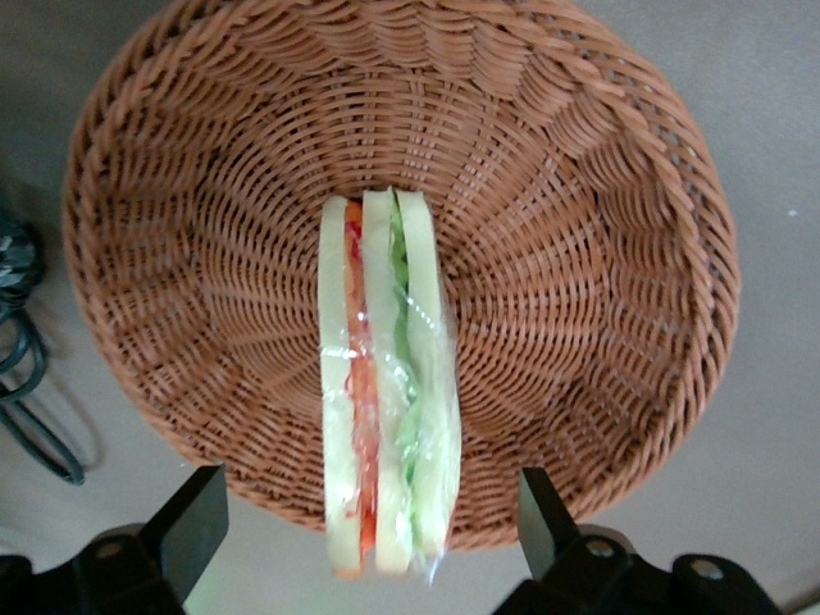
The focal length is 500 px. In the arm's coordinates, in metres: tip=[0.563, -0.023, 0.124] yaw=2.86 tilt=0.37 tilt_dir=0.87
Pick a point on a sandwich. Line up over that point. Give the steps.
Sandwich: at (385, 424)
Spot straight below the gripper: (392, 417)
Offset right in the picture ≈ -0.003 m
Offset up in the picture ≈ -0.003 m
Picture right, in the arm's axes = (cos(yaw), sin(yaw)) = (cos(2.86), sin(2.86)) = (-0.961, 0.278)
Picture up, in the arm's axes = (-sin(yaw), cos(yaw)) = (-0.278, -0.961)
Move = offset right × picture right + offset up × picture up = -0.003 × (-0.961, 0.278) + (-0.003) × (-0.278, -0.961) = (0.004, 0.002) m
Target = tip + move = (0.563, -0.023) + (0.004, 0.002) = (0.567, -0.021) m
Distance to move = √(0.004² + 0.002²) = 0.004 m
Lined up before the move (within 0.02 m)? 0.004 < 0.02, so yes
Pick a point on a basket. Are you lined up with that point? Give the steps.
Basket: at (616, 255)
Spot straight below the gripper: (392, 417)
Offset right in the picture ≈ 0.090 m
Offset up in the picture ≈ 0.038 m
Picture right, in the arm's axes = (cos(yaw), sin(yaw)) = (cos(2.86), sin(2.86)) = (-0.961, 0.278)
Picture up, in the arm's axes = (-sin(yaw), cos(yaw)) = (-0.278, -0.961)
Move = offset right × picture right + offset up × picture up = 0.090 × (-0.961, 0.278) + 0.038 × (-0.278, -0.961) = (-0.097, -0.011) m
Target = tip + move = (0.563, -0.023) + (-0.097, -0.011) = (0.466, -0.034) m
Distance to move = √((-0.097)² + (-0.011)²) = 0.098 m
Lined up (within 0.02 m)? 0.098 ≥ 0.02, so no
